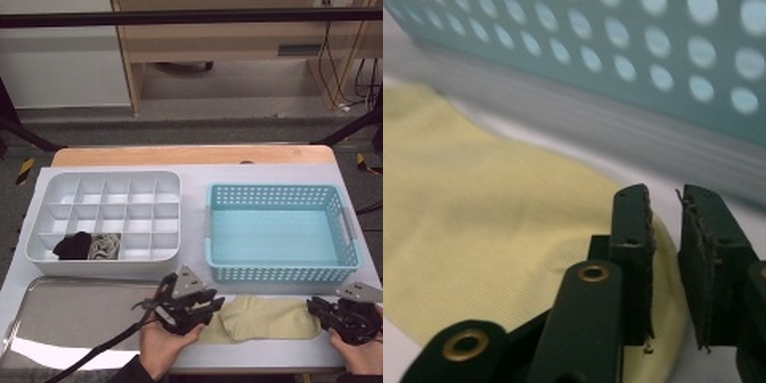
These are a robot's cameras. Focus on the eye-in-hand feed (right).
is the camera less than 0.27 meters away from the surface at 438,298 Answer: yes
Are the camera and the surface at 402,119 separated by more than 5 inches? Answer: yes
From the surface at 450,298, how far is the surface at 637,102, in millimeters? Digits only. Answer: 97
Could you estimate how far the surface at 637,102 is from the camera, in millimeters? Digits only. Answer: 147
